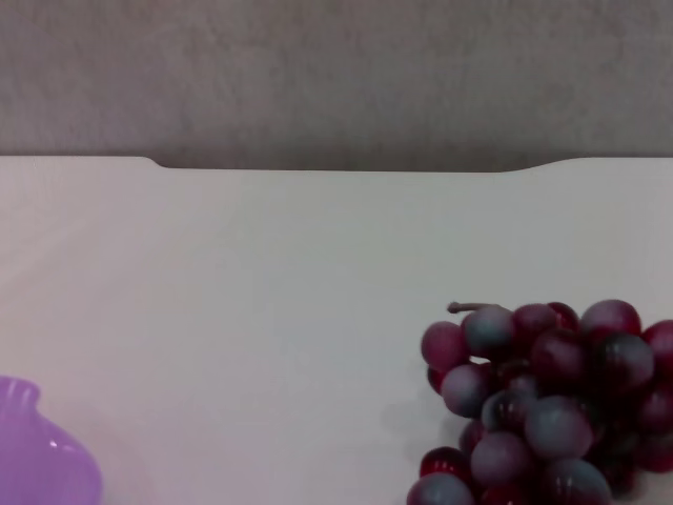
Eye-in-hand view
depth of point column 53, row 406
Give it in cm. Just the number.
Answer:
32.6
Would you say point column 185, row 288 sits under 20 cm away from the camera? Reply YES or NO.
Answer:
NO
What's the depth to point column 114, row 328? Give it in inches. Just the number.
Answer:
14.9
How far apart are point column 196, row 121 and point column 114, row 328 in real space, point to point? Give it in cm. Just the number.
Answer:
26.7
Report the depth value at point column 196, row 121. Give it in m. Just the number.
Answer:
0.587
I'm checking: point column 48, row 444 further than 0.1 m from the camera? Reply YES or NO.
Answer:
YES
